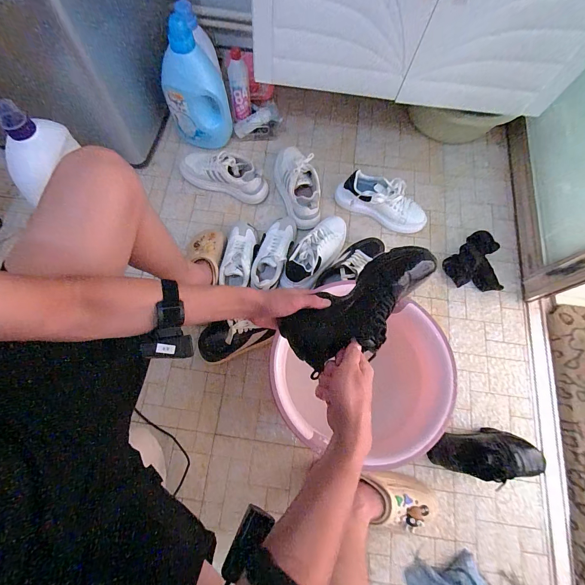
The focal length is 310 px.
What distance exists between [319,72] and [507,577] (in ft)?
4.370

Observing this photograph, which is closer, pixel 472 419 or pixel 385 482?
pixel 385 482

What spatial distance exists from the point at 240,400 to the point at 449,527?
1.960 feet

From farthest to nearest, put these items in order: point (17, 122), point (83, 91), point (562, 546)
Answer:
point (83, 91) → point (562, 546) → point (17, 122)

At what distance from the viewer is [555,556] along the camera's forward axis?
2.434 ft

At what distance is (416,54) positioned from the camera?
2.576ft

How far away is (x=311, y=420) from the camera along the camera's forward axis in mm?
656

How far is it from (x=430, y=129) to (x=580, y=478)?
1061mm

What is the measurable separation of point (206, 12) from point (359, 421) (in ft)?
4.579

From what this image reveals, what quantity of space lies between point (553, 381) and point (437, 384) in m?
0.413

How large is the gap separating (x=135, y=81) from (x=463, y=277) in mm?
1113

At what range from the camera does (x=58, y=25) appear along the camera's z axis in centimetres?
72.0

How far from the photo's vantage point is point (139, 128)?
101.8 centimetres

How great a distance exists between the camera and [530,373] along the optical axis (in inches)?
34.39

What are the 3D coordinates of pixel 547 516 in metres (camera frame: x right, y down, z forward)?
(0.625, 0.556, 0.766)

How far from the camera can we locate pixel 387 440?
72.4 cm

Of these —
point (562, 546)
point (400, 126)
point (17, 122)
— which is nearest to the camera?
point (17, 122)

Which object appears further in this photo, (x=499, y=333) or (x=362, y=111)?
(x=362, y=111)

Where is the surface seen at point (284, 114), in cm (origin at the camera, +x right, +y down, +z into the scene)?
(-3.3, -58.6, 105.2)

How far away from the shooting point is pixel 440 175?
108.3 cm

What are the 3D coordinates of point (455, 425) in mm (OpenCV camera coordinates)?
(422, 352, 812)

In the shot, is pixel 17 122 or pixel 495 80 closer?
pixel 17 122

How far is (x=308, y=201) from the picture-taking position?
2.907 ft
